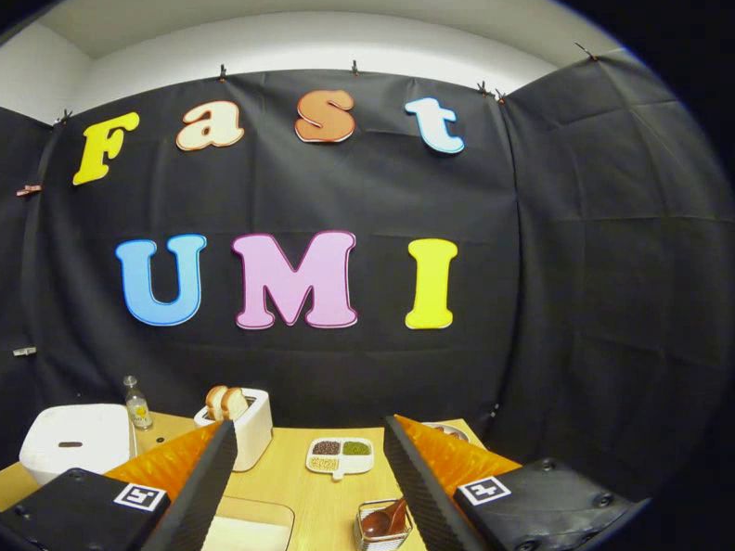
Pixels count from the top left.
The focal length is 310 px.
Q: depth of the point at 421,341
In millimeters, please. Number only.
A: 875
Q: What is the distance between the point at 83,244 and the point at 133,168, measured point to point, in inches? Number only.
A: 13.2
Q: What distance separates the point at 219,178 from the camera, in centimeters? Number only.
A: 77.8
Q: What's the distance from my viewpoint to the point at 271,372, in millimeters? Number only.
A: 799
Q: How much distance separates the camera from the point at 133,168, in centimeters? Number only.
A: 68.2
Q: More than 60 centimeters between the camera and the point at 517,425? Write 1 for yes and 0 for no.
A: 1
